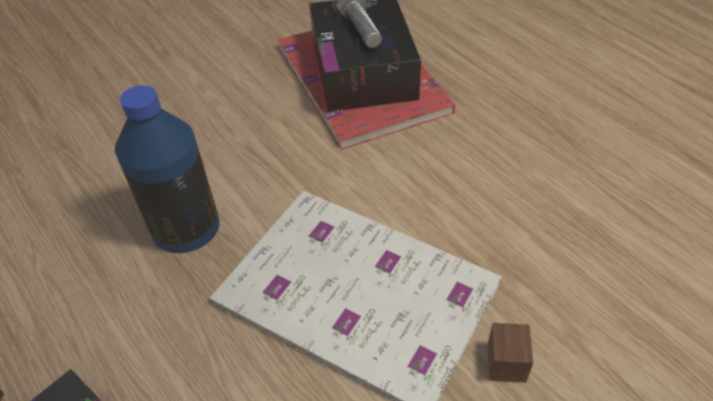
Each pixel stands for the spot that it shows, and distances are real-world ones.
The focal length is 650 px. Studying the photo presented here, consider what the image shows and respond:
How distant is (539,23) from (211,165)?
499mm

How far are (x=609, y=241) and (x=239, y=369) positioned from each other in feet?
1.245

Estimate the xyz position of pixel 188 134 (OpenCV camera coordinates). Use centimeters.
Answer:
(-14.9, -5.9, 58.4)

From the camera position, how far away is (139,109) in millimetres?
539

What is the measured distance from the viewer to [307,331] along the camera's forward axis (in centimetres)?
57.8

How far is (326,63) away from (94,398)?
0.411m

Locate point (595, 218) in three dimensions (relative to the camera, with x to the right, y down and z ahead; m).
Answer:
(0.250, 0.019, 0.664)

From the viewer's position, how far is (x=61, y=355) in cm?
58.4

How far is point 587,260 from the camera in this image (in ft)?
2.063

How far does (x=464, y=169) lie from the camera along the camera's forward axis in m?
0.717

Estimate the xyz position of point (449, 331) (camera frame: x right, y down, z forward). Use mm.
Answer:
(82, 116, 572)

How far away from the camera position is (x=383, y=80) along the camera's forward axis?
74.4 centimetres

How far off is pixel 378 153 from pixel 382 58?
10.7 cm

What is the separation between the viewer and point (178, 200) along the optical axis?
60.0 cm

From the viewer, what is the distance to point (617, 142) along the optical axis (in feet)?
2.421

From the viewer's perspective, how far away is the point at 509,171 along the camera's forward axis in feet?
2.339

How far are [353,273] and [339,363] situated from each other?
9.3cm
